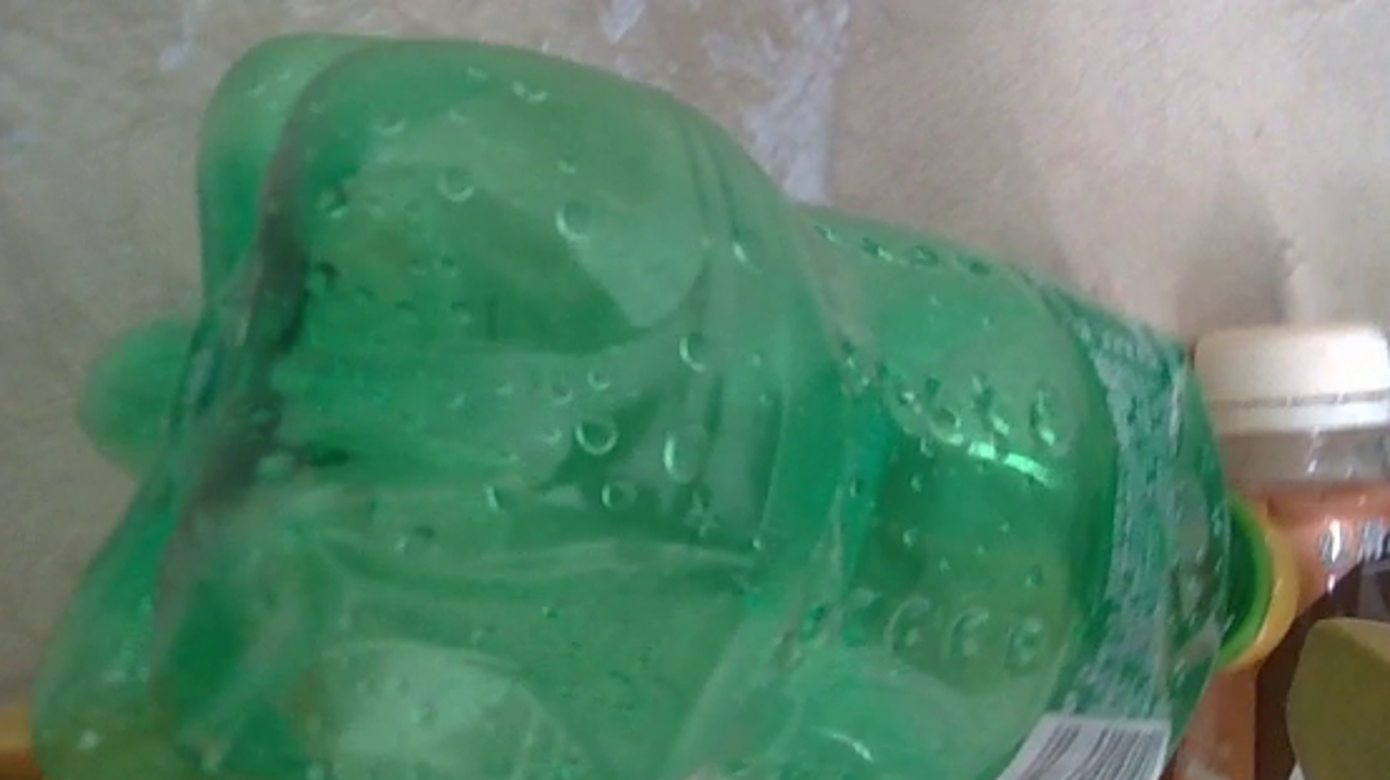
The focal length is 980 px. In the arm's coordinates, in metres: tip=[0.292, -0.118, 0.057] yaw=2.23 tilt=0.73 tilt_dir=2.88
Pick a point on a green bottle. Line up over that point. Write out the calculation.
Green bottle: pixel (588, 475)
Going straight down, the gripper lands at: (801, 676)
Offset right in the picture: about -0.027 m
Offset up in the picture: about 0.024 m
Picture right, in the arm's axes = (cos(yaw), sin(yaw)) = (cos(2.23), sin(2.23)) = (-0.612, 0.790)
Picture up, in the arm's axes = (-sin(yaw), cos(yaw)) = (-0.790, -0.612)
Move = offset right * picture right + offset up * picture up = -0.027 * (-0.612, 0.790) + 0.024 * (-0.790, -0.612) = (-0.002, -0.036) m
Target = tip + move = (0.292, -0.118) + (-0.002, -0.036) = (0.290, -0.154) m
Length of the move = sqrt((-0.002)^2 + (-0.036)^2) = 0.036 m
Lined up before the move (within 0.02 m)? 0.036 >= 0.02, so no
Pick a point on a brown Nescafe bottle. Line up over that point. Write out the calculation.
Brown Nescafe bottle: pixel (1300, 395)
Going straight down, the gripper lands at: (801, 676)
Offset right in the picture: about 0.112 m
Offset up in the picture: about 0.019 m
Picture right, in the arm's axes = (cos(yaw), sin(yaw)) = (cos(2.23), sin(2.23)) = (-0.612, 0.790)
Picture up, in the arm's axes = (-sin(yaw), cos(yaw)) = (-0.790, -0.612)
Move = offset right * picture right + offset up * picture up = 0.112 * (-0.612, 0.790) + 0.019 * (-0.790, -0.612) = (-0.084, 0.077) m
Target = tip + move = (0.292, -0.118) + (-0.084, 0.077) = (0.208, -0.041) m
Length of the move = sqrt((-0.084)^2 + 0.077^2) = 0.114 m
Lined up before the move (within 0.02 m)? 0.114 >= 0.02, so no
